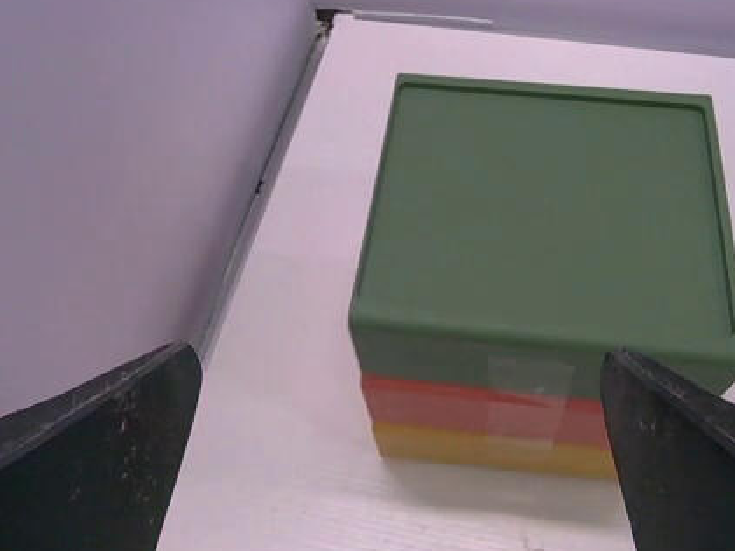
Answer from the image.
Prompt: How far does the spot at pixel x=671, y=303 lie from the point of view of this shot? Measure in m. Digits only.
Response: 0.336

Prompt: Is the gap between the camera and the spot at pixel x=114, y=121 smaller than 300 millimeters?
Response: no

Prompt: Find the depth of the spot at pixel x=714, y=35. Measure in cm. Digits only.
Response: 76.6

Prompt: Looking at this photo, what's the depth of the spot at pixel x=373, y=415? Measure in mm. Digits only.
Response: 462

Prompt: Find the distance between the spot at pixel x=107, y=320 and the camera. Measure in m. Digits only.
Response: 0.520

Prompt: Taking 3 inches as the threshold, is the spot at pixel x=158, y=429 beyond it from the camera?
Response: yes

